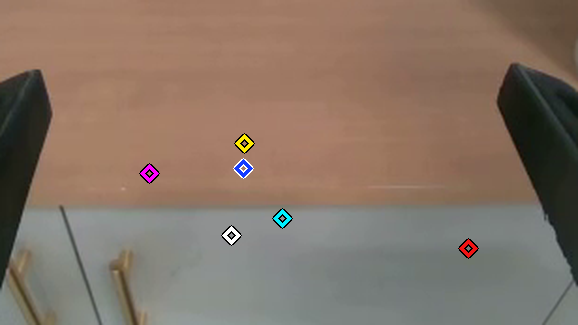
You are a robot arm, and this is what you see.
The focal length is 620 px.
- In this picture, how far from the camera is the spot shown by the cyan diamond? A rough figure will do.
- Around 432 millimeters.
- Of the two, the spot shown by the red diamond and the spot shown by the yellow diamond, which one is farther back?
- The spot shown by the red diamond.
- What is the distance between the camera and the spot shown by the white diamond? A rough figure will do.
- Around 447 millimeters.
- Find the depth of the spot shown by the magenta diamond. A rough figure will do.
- Around 399 millimeters.
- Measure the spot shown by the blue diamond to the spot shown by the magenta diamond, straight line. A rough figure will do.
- Around 62 millimeters.
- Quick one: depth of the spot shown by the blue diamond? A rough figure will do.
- Around 409 millimeters.
